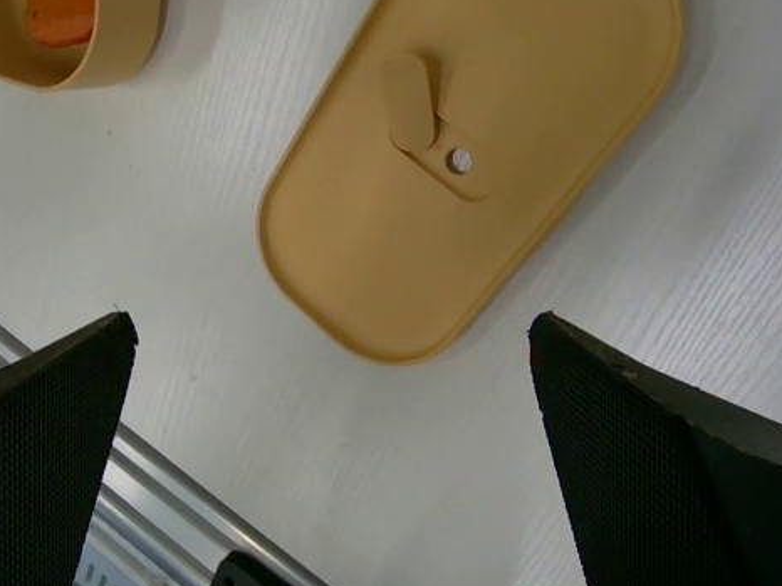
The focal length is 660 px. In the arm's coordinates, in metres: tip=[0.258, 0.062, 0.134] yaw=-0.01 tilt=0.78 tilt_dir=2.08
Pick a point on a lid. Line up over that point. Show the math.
Lid: pixel (514, 47)
Going straight down, the gripper lands at: (463, 233)
Error right in the image: about 0.014 m
Error up in the image: about 0.067 m
Image right, in the arm's axes = (cos(yaw), sin(yaw)) = (cos(-0.01), sin(-0.01)) = (1.000, -0.010)
Image up, in the arm's axes = (-sin(yaw), cos(yaw)) = (0.010, 1.000)
Move = error right * image right + error up * image up = 0.014 * (1.000, -0.010) + 0.067 * (0.010, 1.000) = (0.015, 0.067) m
Goal = tip + move = (0.258, 0.062) + (0.015, 0.067) = (0.273, 0.129) m
Distance to move = sqrt(0.015^2 + 0.067^2) = 0.069 m
Lined up before the move (within 0.02 m)? 0.069 >= 0.02, so no
